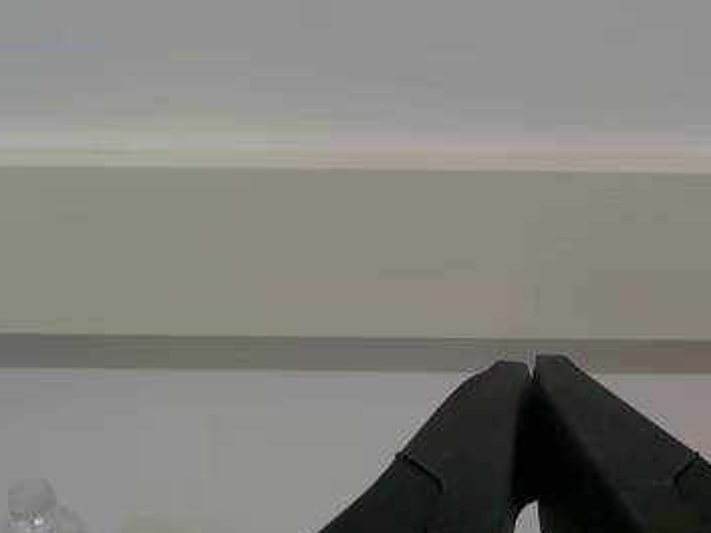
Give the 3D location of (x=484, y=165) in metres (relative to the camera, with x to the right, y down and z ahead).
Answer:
(0.064, -0.050, 0.388)

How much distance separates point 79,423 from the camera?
551mm

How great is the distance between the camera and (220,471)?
0.484 meters

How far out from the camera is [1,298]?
48.0 cm

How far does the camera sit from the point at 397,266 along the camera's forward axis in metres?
0.420

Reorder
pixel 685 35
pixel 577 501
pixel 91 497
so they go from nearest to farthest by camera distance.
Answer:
pixel 577 501, pixel 685 35, pixel 91 497

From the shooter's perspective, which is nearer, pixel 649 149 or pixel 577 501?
pixel 577 501

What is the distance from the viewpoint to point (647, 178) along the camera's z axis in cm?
37.6

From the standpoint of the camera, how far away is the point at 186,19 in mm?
396

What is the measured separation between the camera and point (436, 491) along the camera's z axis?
0.066m

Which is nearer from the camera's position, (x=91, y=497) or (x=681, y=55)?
(x=681, y=55)

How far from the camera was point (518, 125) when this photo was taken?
1.303ft

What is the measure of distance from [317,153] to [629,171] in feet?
0.513

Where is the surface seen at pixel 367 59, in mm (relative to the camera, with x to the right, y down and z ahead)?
(6, -103, 393)

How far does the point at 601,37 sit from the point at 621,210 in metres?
0.086

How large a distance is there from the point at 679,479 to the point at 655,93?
1.170 ft

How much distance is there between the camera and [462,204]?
15.57 inches

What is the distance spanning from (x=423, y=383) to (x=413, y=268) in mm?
121

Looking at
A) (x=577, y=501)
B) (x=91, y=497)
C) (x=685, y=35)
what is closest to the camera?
(x=577, y=501)

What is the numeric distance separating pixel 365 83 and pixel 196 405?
0.250 meters

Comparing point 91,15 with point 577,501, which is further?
point 91,15

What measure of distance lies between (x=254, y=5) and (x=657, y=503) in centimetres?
36.6

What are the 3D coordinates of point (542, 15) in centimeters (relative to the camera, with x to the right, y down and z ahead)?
(9.1, -12.3, 37.7)
